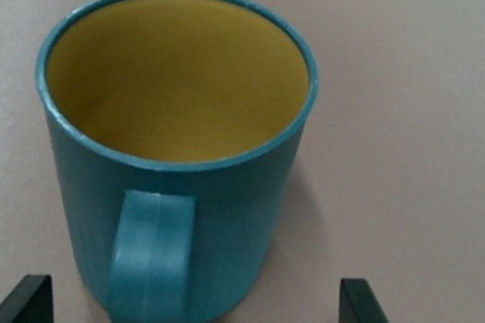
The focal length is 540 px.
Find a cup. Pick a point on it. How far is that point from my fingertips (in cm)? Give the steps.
Where the fingertips would meet: at (196, 290), depth ≈ 16.4 cm
Cup: at (178, 90), depth ≈ 21.1 cm
Ahead = object depth - fingertip depth = 21.1 - 16.4 = 4.7 cm
Right of the fingertips ≈ -1.0 cm
Down from the fingertips ≈ -6.0 cm
Distance = √(ahead² + right² + down²) = √(4.7² + (-1.0)² + (-6.0)²) = 7.7 cm
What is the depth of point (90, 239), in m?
0.165
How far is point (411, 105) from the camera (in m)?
0.303
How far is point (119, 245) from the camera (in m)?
0.123
